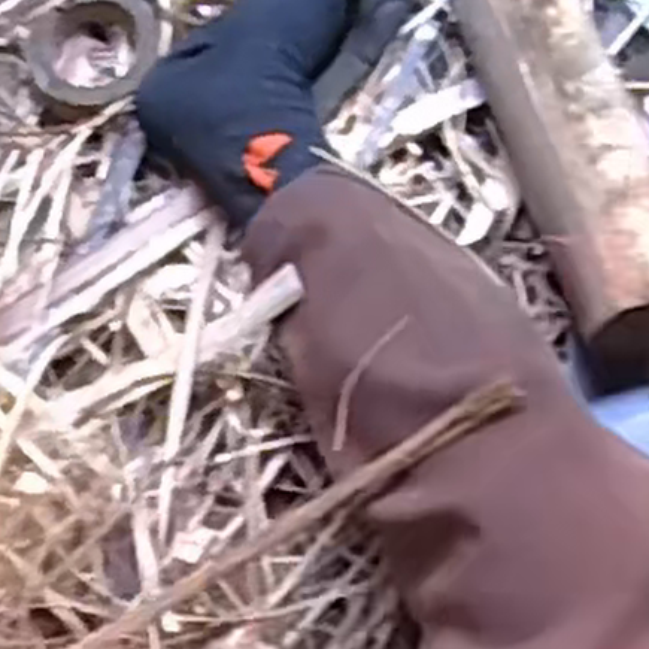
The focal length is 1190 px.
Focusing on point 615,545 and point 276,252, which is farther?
point 276,252

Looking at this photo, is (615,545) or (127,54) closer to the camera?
(615,545)

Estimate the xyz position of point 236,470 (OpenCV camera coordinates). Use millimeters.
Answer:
(-48, 80, 671)

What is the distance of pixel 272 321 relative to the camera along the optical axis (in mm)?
657

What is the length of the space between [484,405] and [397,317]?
0.229 feet

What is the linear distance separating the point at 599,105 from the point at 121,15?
0.328 meters

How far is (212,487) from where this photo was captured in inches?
26.41

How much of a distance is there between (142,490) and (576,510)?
26.3 cm

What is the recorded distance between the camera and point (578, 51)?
73.1cm

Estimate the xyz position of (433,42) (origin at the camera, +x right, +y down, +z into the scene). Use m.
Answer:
(0.073, -0.189, 0.779)

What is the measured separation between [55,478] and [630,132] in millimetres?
385

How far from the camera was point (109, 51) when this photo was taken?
80.7 centimetres

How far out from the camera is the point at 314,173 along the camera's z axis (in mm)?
626

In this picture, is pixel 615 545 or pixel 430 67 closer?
pixel 615 545

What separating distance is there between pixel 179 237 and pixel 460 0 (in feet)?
0.826

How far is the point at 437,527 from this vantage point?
511 mm

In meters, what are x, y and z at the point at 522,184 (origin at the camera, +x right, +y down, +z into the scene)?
(0.125, -0.089, 0.740)

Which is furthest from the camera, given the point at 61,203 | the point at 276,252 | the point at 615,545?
the point at 61,203

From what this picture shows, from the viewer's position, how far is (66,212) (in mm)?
734

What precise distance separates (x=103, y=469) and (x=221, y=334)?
0.097 metres

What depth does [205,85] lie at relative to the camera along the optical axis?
0.697 m

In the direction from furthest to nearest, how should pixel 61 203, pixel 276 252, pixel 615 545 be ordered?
pixel 61 203, pixel 276 252, pixel 615 545

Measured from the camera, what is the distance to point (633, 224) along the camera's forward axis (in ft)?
2.202
